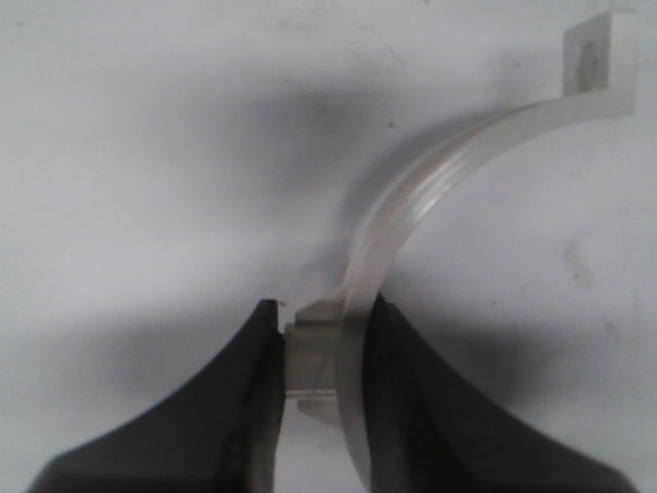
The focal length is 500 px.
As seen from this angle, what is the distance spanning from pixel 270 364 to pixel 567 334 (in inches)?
4.21

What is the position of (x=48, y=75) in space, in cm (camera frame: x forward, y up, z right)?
(13.6, 4.0, -7.5)

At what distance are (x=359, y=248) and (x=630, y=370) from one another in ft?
0.356

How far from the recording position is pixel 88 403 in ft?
0.481

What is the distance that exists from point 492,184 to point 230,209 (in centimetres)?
7.9

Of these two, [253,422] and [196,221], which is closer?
[253,422]

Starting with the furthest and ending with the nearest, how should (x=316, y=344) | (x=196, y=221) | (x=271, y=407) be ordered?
(x=196, y=221) > (x=316, y=344) > (x=271, y=407)

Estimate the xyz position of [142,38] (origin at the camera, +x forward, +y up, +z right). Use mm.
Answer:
(139, 51, -51)

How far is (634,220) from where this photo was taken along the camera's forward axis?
16.2cm

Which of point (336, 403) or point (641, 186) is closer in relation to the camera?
point (336, 403)

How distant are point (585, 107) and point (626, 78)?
0.011 metres

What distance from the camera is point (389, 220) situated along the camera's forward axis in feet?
0.402

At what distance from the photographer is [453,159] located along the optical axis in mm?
120

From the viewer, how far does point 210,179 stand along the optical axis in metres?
0.144

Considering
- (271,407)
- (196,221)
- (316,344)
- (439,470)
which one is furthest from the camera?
(196,221)

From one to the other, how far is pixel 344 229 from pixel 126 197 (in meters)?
0.062

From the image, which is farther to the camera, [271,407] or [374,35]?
[374,35]

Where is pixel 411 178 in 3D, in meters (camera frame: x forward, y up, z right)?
(0.125, 0.011, 0.020)

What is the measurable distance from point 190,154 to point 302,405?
0.246 feet

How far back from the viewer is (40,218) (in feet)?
0.459

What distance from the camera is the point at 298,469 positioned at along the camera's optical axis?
157mm

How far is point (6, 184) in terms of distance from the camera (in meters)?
0.138

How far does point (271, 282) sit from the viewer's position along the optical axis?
0.149 meters
